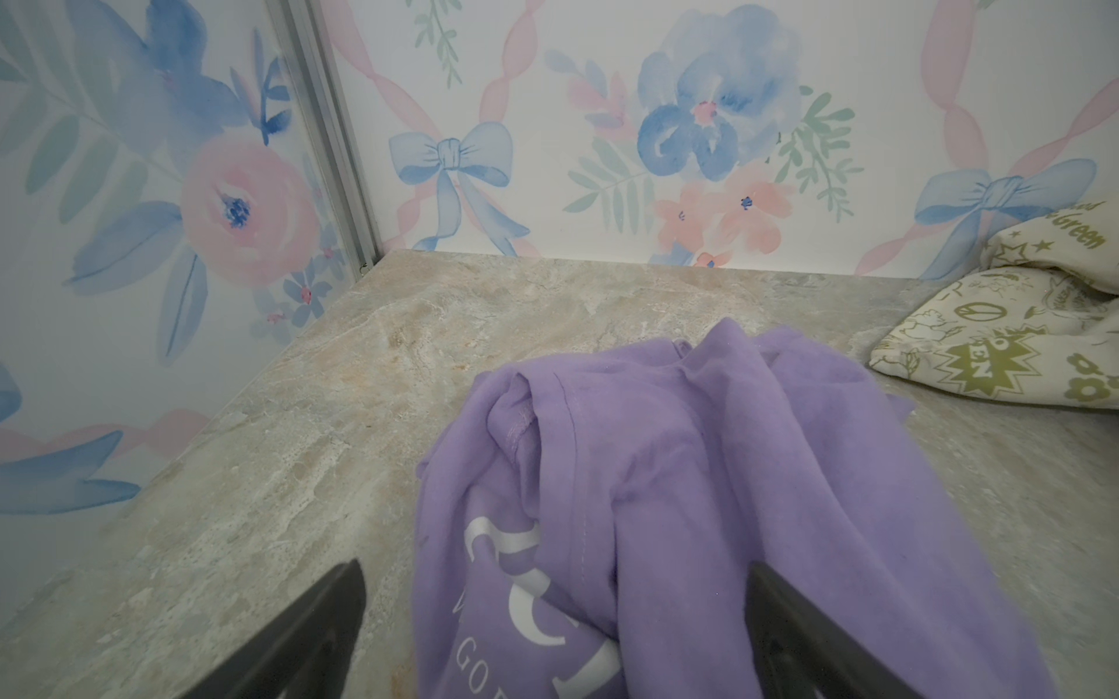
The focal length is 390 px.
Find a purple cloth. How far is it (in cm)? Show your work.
Location: (623, 472)
Edges: (417, 509), (954, 509)
Apparent size = 954 - 417 = 537 px
Real size ≈ 23.2 cm
Depth = focal length · real size / apparent size = 390 · 23.2 / 537 = 16.8 cm
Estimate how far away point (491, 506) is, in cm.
18.5
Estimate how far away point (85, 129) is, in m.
0.240
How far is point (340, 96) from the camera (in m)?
0.416
